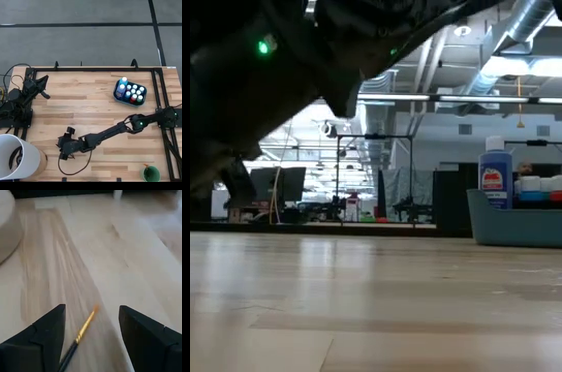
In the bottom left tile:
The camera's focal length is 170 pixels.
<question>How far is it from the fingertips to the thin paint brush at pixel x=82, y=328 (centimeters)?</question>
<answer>Something like 1.8 centimeters.</answer>
